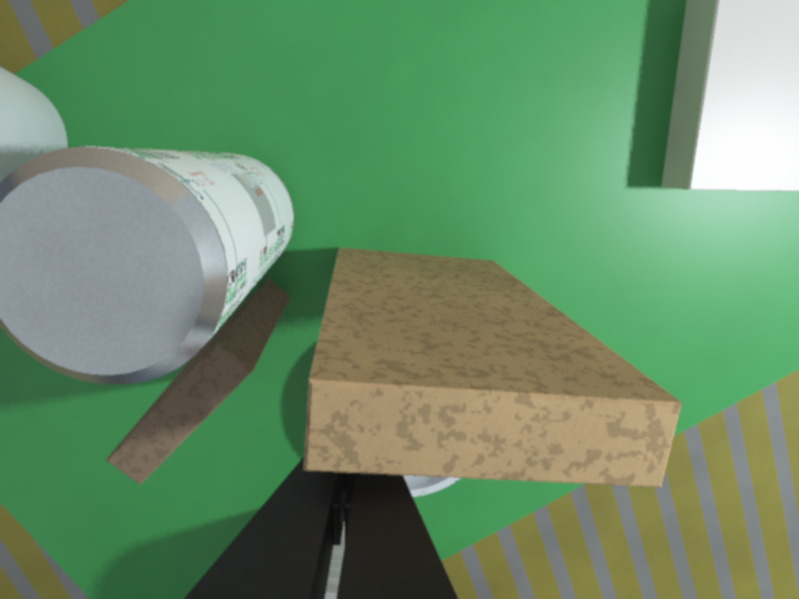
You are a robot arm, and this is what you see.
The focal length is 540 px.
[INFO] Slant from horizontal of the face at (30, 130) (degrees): 82
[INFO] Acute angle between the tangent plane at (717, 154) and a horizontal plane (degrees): 0
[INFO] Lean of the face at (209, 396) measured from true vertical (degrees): 90
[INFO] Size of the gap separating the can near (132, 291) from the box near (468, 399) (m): 0.02
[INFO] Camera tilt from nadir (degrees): 15
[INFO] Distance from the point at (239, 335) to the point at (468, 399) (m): 0.10
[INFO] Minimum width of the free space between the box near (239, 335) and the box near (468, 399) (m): 0.02
